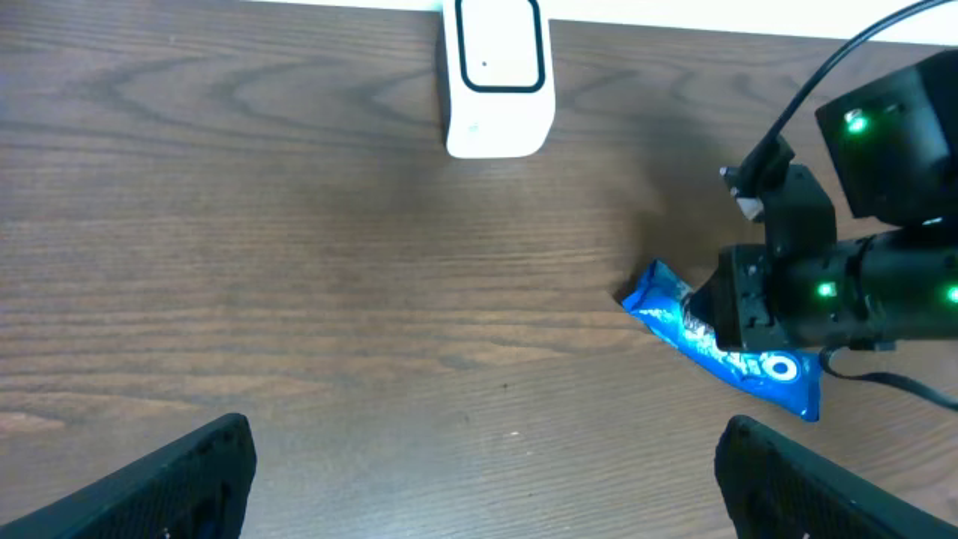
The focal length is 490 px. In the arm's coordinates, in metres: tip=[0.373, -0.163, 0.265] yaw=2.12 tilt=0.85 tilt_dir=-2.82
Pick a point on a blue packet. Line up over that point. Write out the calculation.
Blue packet: at (776, 375)
Going straight down, the gripper lands at: (381, 452)
Offset right in the image ≈ 0.308 m
Offset up in the image ≈ 0.062 m
Image right, in the arm's axes = (cos(yaw), sin(yaw)) = (cos(2.12), sin(2.12)) = (-0.522, 0.853)
Image up, in the arm's axes = (-sin(yaw), cos(yaw)) = (-0.853, -0.522)
Move = offset right × image right + offset up × image up = 0.308 × (-0.522, 0.853) + 0.062 × (-0.853, -0.522) = (-0.214, 0.230) m
New position = tip + move = (0.373, -0.163) + (-0.214, 0.230) = (0.159, 0.067) m
Length of the move = √((-0.214)² + 0.230²) = 0.314 m
Already lined up (within 0.02 m)? 0.314 ≥ 0.02, so no
